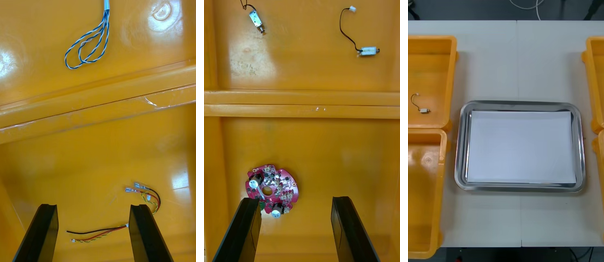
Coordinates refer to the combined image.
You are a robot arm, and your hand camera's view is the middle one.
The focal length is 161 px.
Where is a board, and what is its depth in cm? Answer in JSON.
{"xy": [271, 189], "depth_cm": 26.9}
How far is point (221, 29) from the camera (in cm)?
23.3
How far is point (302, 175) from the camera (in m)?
0.276
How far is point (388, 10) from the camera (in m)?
0.229
